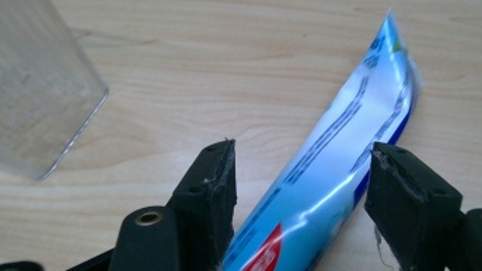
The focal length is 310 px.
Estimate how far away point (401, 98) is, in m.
0.160
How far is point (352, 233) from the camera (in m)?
0.161
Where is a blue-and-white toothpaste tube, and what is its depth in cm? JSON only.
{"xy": [286, 235], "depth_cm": 12.6}
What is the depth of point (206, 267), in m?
0.079
